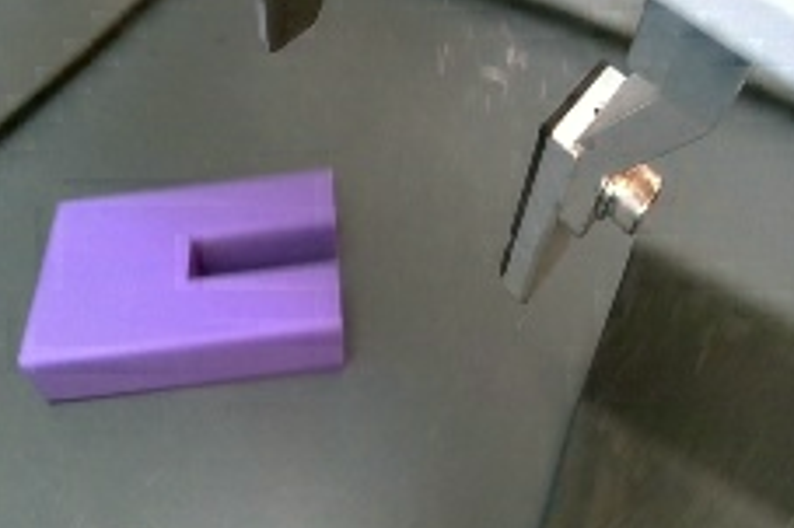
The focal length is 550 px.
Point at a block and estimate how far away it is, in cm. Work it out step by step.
Pixel: (194, 288)
Edges: (32, 305), (338, 266)
Apparent size = √((338 − 32)² + (305 − 266)²) = 308 px
Actual size ≈ 10.0 cm
Distance from the camera = focal length × actual size ÷ apparent size = 550 × 10.0 ÷ 308 = 17.9 cm
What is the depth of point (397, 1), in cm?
28.9
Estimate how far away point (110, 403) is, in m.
0.181
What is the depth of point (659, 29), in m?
0.095
